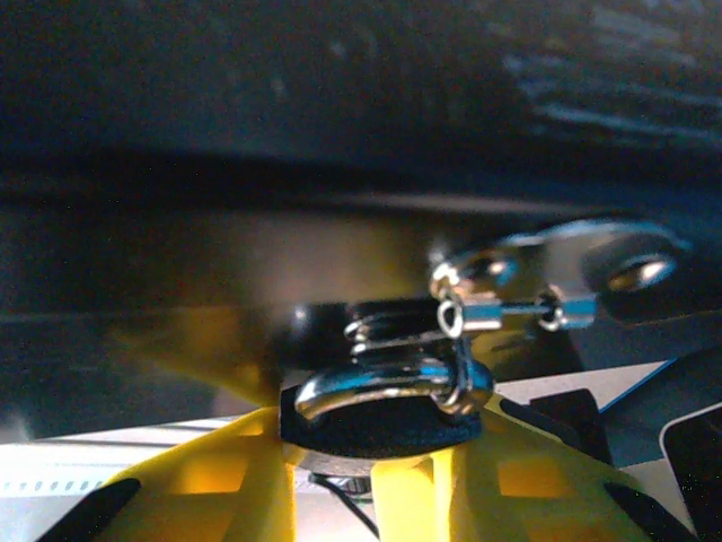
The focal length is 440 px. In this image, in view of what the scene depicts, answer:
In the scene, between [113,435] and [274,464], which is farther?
[113,435]

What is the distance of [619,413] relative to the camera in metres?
0.619

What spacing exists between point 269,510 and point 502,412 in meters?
0.092

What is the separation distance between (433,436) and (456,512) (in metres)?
0.013

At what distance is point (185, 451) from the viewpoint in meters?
0.070

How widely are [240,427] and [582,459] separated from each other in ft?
0.187

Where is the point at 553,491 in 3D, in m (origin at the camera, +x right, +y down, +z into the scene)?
(0.028, 0.032, 0.063)

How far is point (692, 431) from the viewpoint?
13.2cm

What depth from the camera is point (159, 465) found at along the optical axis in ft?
0.215

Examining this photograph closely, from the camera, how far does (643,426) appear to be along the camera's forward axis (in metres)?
0.594

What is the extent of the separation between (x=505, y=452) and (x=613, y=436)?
677 mm

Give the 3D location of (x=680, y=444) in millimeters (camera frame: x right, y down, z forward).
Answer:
(98, 53, 134)

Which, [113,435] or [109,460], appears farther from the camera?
[109,460]

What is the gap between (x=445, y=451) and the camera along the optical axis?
73 millimetres

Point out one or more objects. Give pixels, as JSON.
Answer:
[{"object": "padlock", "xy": [384, 401]}]

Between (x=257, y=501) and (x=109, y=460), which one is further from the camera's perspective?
(x=109, y=460)

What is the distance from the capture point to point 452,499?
6.3 cm

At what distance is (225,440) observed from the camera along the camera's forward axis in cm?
7.3
